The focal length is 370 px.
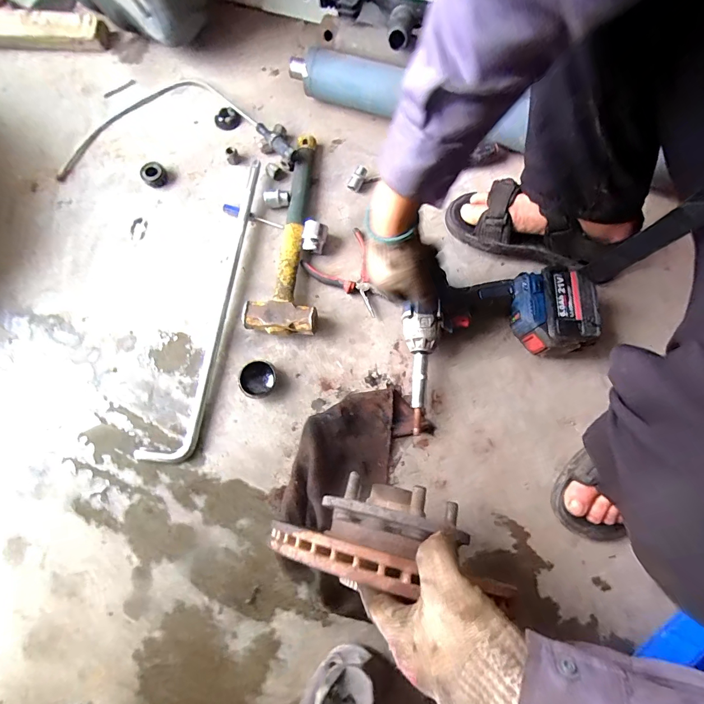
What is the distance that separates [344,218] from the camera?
631 mm

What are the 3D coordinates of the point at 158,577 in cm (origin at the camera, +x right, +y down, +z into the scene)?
(-26.5, 30.8, 50.3)

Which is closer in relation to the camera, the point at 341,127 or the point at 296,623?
the point at 296,623

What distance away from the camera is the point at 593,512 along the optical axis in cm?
48.7

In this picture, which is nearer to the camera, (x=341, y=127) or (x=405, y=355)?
(x=405, y=355)

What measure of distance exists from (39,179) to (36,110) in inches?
7.40

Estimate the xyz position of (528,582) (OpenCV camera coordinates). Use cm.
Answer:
(23.9, 31.2, 49.9)

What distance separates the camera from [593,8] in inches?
9.87

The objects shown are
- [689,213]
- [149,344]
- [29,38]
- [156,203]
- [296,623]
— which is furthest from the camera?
[29,38]

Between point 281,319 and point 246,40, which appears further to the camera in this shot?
point 246,40

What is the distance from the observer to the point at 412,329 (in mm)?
531

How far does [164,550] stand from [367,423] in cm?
33.2

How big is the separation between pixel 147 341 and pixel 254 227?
25.6 centimetres

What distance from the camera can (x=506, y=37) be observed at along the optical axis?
0.260m

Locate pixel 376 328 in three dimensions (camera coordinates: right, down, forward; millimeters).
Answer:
(39, -37, 582)

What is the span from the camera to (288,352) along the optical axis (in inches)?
22.62

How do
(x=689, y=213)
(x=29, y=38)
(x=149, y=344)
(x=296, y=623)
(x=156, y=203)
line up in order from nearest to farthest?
(x=689, y=213)
(x=296, y=623)
(x=149, y=344)
(x=156, y=203)
(x=29, y=38)

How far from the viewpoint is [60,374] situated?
57.7 cm

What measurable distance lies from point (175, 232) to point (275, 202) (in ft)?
0.598

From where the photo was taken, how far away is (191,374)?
576 millimetres

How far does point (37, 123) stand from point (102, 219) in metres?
0.288

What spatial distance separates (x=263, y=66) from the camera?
0.698 metres

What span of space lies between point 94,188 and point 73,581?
0.628 meters
